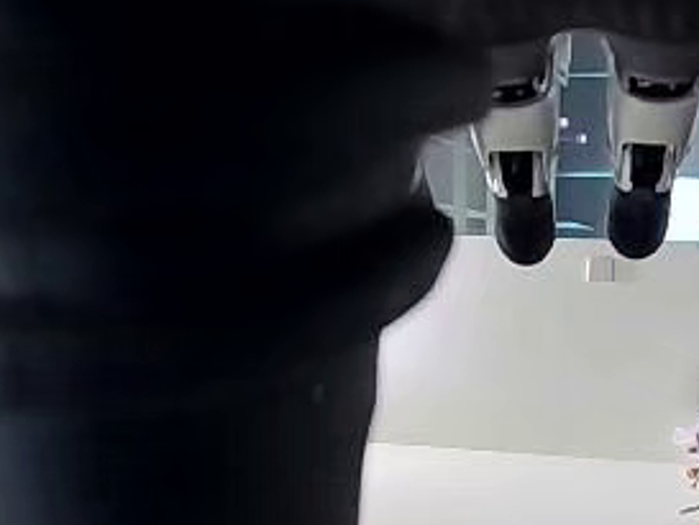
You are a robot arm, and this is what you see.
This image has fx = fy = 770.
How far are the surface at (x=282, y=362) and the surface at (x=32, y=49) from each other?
It comes to 22mm.

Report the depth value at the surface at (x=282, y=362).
It's about 56mm away.

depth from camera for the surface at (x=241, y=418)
The depth is 56mm.

